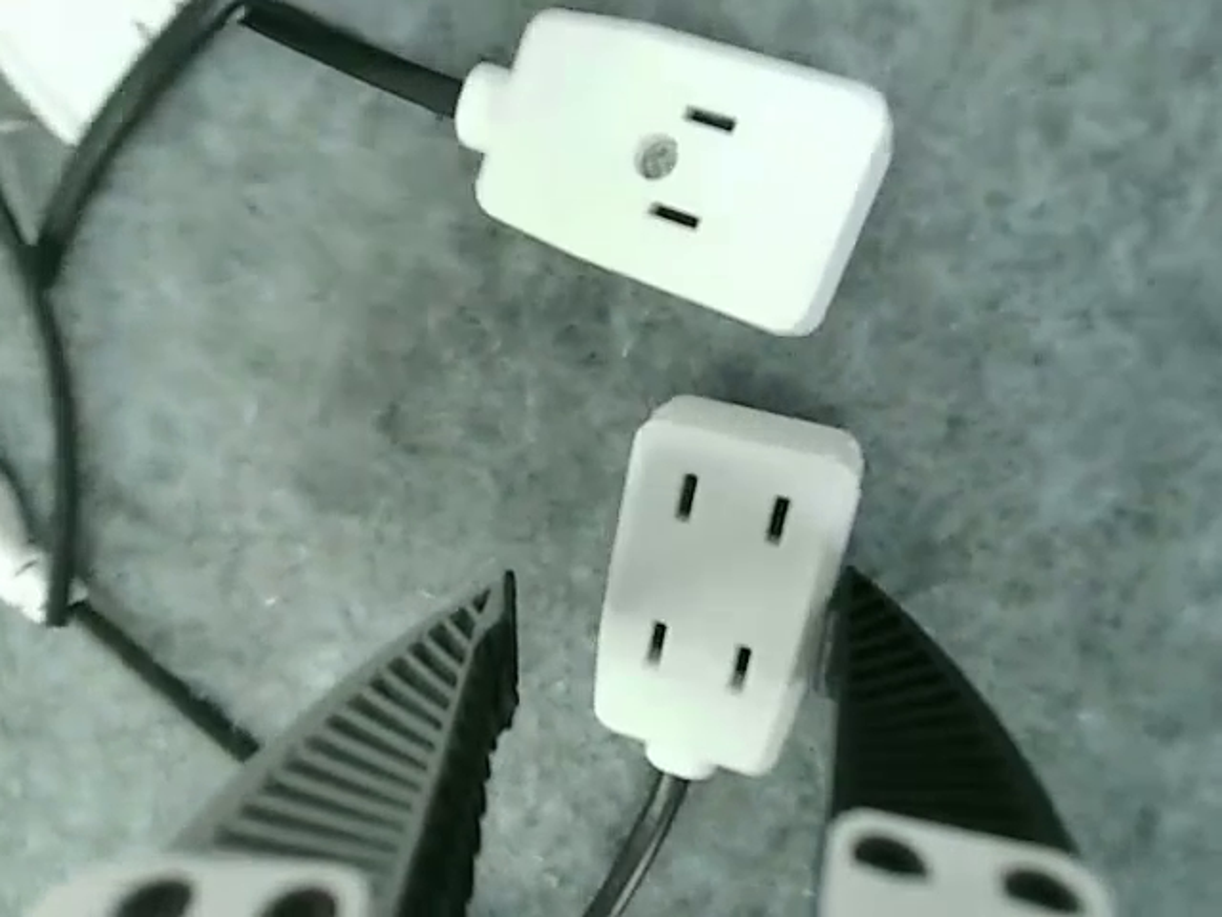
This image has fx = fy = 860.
(1) What does the white two-prong plug located at x=739, y=495 measure across?
a) 0.6 centimeters
b) 1.3 centimeters
c) 0.3 centimeters
d) 2.9 centimeters
Solution: d)
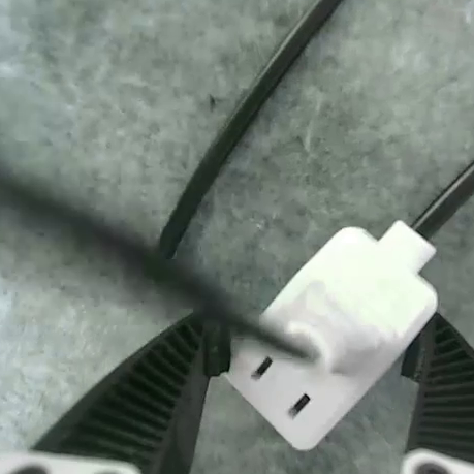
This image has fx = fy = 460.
(2) What does the white plug located at x=356, y=305 measure across?
a) 9.1 centimeters
b) 3.0 centimeters
c) 1.7 centimeters
d) 5.2 centimeters
Solution: b)
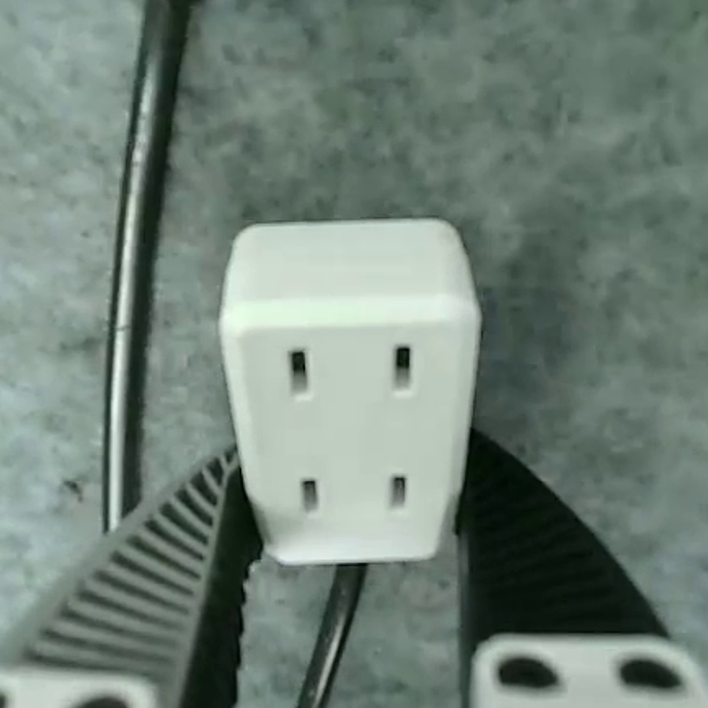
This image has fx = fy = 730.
(3) What does the white two-slot socket located at x=349, y=317 measure across?
a) 2.9 centimeters
b) 1.3 centimeters
c) 6.5 centimeters
Solution: a)
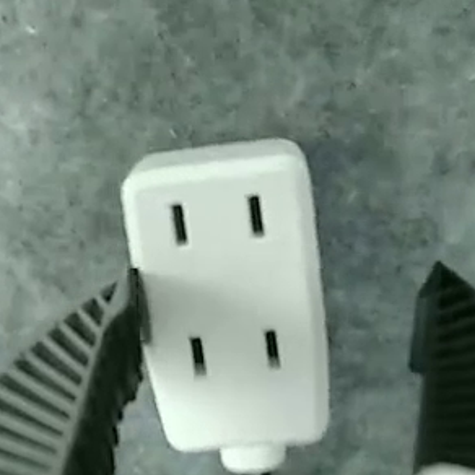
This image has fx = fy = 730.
(4) What does the plug located at x=220, y=217 measure across?
a) 5.9 centimeters
b) 0.6 centimeters
c) 1.2 centimeters
d) 2.7 centimeters
Solution: d)
